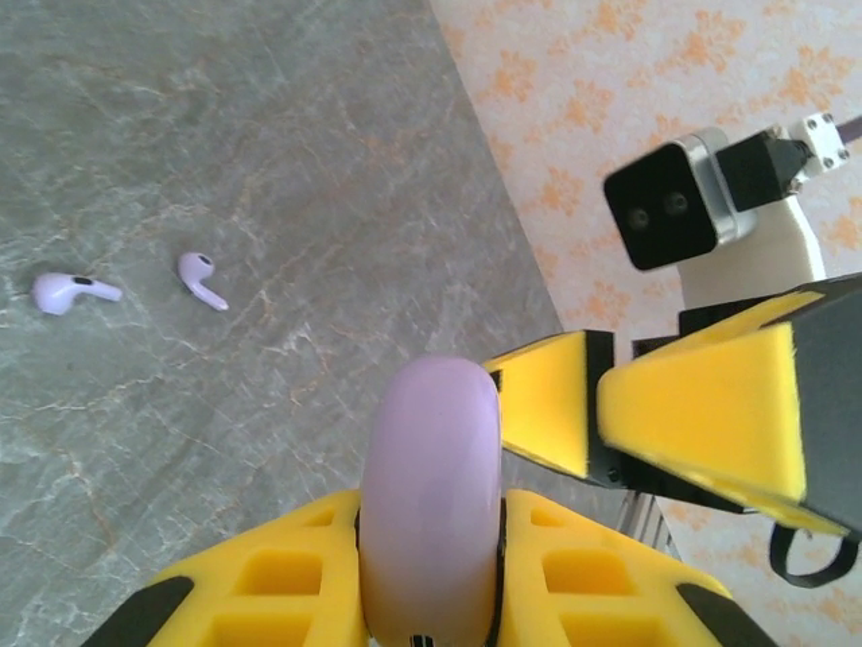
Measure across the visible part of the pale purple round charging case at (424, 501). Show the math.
Real size: about 2.0 cm
Edges: (360, 501), (503, 501)
Apparent size = 503 - 360 = 143 px
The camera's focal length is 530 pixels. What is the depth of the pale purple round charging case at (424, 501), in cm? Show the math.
Distance from the camera = focal length * real size / apparent size = 530 * 2.0 / 143 = 7.4 cm
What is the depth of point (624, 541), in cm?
7.1
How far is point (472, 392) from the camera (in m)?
0.078
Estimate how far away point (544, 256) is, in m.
0.648
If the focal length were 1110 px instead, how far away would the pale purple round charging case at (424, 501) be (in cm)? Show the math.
Distance from the camera = focal length * real size / apparent size = 1110 * 2.0 / 143 = 15.5 cm
